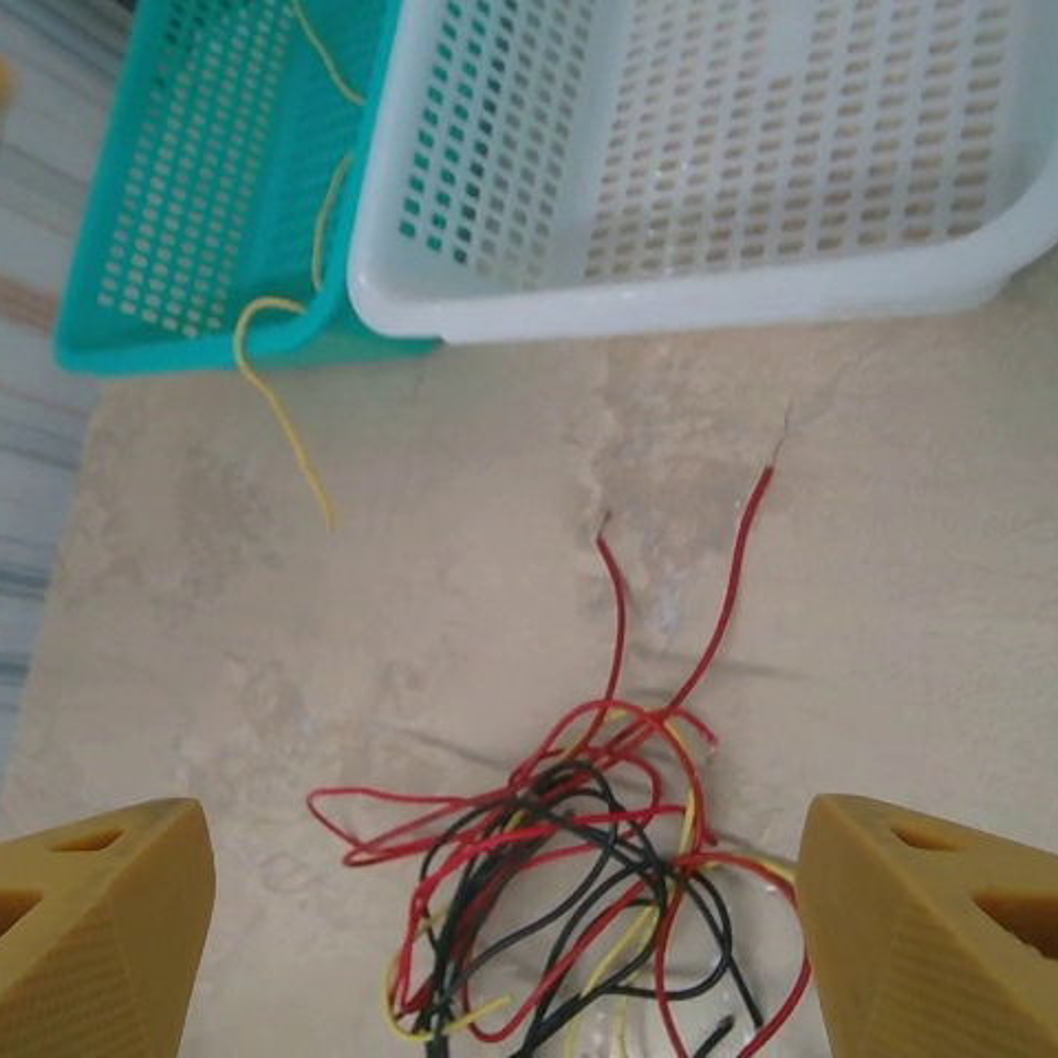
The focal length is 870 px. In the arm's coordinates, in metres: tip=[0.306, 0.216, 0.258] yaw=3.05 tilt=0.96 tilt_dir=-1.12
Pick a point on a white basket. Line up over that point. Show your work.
White basket: pixel (594, 166)
Going straight down, the gripper lands at: (951, 812)
Error right in the image: about -0.113 m
Error up in the image: about 0.297 m
Image right, in the arm's axes = (cos(yaw), sin(yaw)) = (cos(3.05), sin(3.05)) = (-0.996, 0.091)
Image up, in the arm's axes = (-sin(yaw), cos(yaw)) = (-0.091, -0.996)
Move = error right * image right + error up * image up = -0.113 * (-0.996, 0.091) + 0.297 * (-0.091, -0.996) = (0.086, -0.306) m
Target = tip + move = (0.306, 0.216) + (0.086, -0.306) = (0.392, -0.090) m
Length of the move = sqrt(0.086^2 + (-0.306)^2) = 0.318 m
Lined up before the move (within 0.02 m)? 0.318 >= 0.02, so no
